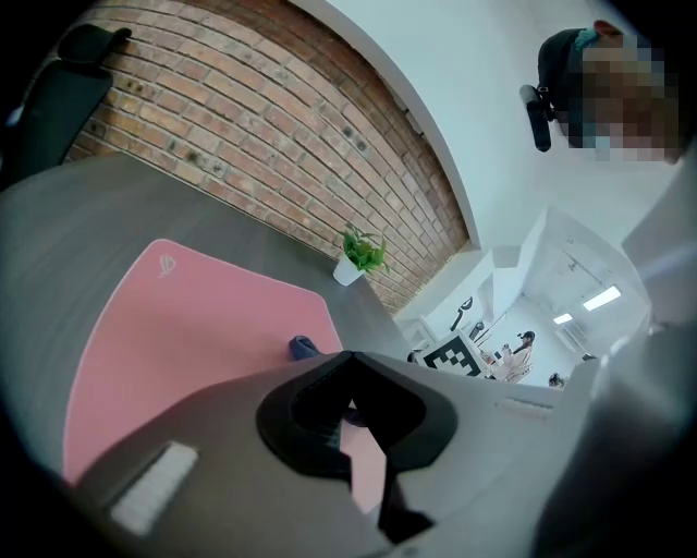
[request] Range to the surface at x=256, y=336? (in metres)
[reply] 0.230 m
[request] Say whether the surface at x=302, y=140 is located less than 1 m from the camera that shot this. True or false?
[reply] True
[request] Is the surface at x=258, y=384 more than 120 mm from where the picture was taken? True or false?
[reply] False
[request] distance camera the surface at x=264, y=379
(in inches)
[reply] 2.5 in
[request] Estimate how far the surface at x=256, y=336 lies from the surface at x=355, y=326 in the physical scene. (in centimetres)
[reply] 28.1 cm
